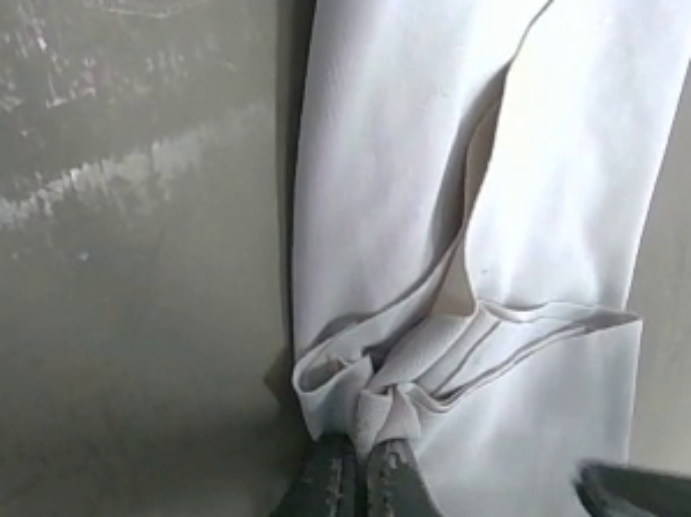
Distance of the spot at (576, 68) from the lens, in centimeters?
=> It's 15.9 centimeters away.
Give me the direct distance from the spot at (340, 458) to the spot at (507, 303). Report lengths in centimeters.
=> Just about 5.1 centimeters.
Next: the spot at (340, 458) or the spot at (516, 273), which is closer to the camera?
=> The spot at (340, 458) is in front.
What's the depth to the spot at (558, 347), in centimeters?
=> 17.3 centimeters.
